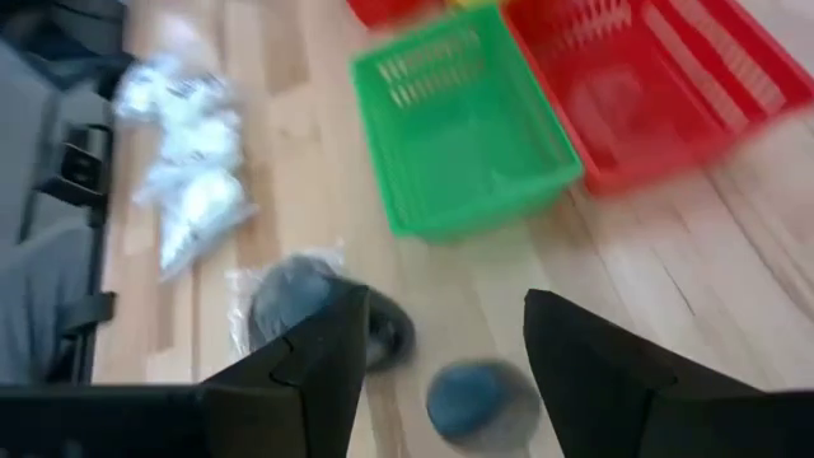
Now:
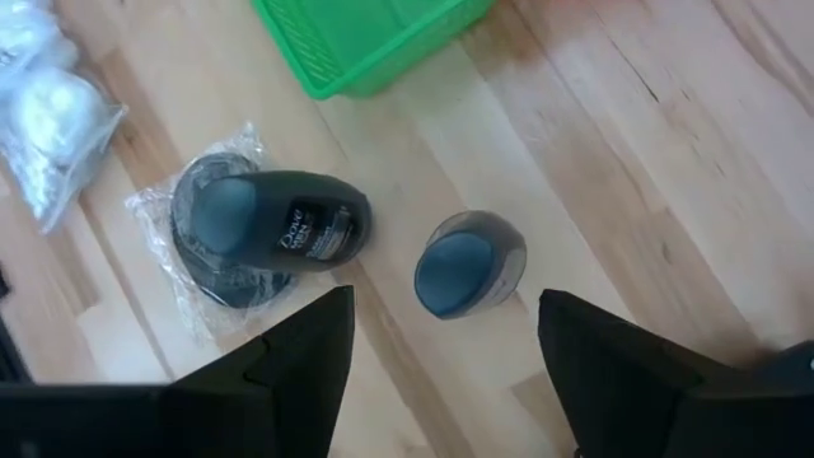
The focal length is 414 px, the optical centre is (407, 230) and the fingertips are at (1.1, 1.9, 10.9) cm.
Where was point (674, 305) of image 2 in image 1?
out of view
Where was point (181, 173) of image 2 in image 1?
[275, 263]
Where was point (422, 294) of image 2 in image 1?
[431, 406]
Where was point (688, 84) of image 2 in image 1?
[724, 304]
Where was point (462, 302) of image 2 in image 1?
[462, 424]
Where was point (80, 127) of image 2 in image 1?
[222, 213]
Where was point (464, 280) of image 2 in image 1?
[468, 405]
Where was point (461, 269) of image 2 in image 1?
[467, 392]
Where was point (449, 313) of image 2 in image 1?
[450, 432]
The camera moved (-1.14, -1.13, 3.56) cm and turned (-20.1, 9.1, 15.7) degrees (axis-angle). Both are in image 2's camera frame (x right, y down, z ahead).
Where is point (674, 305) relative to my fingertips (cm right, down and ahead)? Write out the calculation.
In image 1: out of view, so can't triangulate
Depth by eye ≈ 20.7 cm
Right of the camera ≈ 13.5 cm
Down from the camera ≈ 3.8 cm
Offset = (right, down, depth) - fingertips = (13.5, 3.8, 20.7) - (1.1, 1.9, 10.9) = (12.4, 1.9, 9.8) cm
Would the fingertips close on that exact spot? no
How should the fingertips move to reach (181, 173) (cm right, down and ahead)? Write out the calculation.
In image 1: (275, 263)
Lens distortion: small, but the shift is too small to rely on once the turn is undone
Depth by eye ≈ 26.1 cm
Right of the camera ≈ -14.4 cm
Down from the camera ≈ -3.6 cm
Offset = (right, down, depth) - fingertips = (-14.4, -3.6, 26.1) - (1.1, 1.9, 10.9) = (-15.5, -5.5, 15.2) cm
Would the fingertips close on that exact spot? no
